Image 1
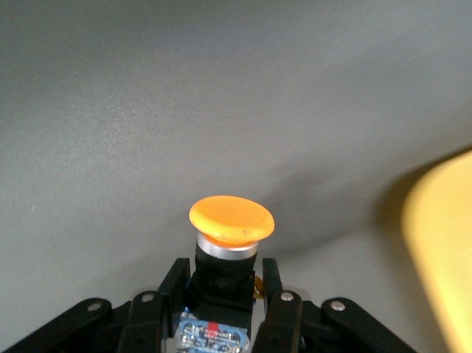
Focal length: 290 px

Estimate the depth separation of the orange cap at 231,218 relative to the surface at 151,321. My estimate is 1.3 inches.
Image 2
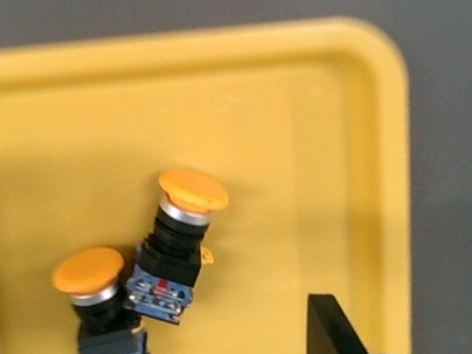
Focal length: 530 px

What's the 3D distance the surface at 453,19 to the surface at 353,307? That's roughly 7.0 inches.
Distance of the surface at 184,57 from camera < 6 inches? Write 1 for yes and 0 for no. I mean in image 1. 0
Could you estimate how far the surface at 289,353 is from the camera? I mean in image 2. I'd say 13.7 inches.
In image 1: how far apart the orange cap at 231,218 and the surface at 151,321 My estimate is 2.1 inches.
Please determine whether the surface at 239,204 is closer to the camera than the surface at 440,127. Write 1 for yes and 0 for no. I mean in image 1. 1
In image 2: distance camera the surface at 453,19 Looks like 11.9 inches.
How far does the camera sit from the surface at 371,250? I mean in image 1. Roughly 8.4 inches from the viewpoint.
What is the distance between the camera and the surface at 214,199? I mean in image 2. That's 10.8 inches.
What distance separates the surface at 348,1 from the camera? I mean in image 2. Depth: 11.5 inches.
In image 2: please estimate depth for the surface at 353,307 13.5 inches, roughly.
